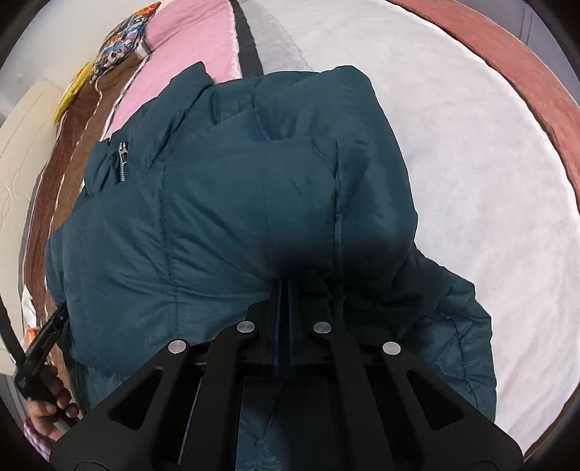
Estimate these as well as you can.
<question>For the spot at pixel (307, 146) and the spot at pixel (151, 133), which is farther from the camera?
a. the spot at pixel (151, 133)
b. the spot at pixel (307, 146)</question>
<answer>a. the spot at pixel (151, 133)</answer>
<question>Quick one: depth of the spot at pixel (250, 173)?
a. 8 inches
b. 15 inches
c. 5 inches</question>
<answer>c. 5 inches</answer>
<question>What distance is the spot at pixel (434, 331) from the camera at?
a. 4 inches
b. 2 inches
c. 1 inch
d. 6 inches</question>
<answer>a. 4 inches</answer>
